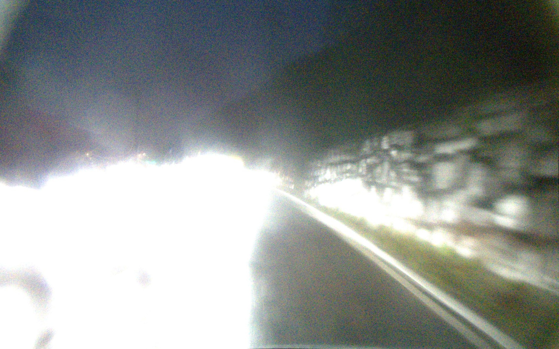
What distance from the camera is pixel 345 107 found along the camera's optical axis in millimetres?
41385

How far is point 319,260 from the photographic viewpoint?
8.22 m

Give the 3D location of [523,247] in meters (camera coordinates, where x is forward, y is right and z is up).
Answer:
(5.92, 3.01, -0.91)

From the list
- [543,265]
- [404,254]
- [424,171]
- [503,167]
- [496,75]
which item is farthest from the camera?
[496,75]

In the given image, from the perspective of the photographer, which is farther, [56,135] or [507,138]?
[56,135]

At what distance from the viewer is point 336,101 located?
138 ft

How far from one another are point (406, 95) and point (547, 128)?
59.9ft

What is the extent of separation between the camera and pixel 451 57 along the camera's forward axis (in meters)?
16.9

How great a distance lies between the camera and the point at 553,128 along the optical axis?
221 inches

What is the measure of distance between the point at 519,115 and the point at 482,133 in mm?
1056

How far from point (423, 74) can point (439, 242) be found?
12.1m

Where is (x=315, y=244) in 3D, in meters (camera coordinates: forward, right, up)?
(10.29, 0.69, -1.51)

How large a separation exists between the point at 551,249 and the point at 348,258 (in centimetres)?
365

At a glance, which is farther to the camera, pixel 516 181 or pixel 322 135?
pixel 322 135

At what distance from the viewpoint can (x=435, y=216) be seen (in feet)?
30.0

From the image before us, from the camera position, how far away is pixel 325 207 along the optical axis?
62.2ft

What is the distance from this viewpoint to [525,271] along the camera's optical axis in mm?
5767

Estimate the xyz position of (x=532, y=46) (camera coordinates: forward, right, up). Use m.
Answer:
(13.72, 7.26, 3.47)

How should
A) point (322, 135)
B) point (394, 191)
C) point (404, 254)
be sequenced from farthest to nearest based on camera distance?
point (322, 135) > point (394, 191) > point (404, 254)

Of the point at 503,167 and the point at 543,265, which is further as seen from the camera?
the point at 503,167

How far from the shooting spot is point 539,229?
5.70m

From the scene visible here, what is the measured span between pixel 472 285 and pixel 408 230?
4.37 meters

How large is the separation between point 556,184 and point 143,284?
211 inches
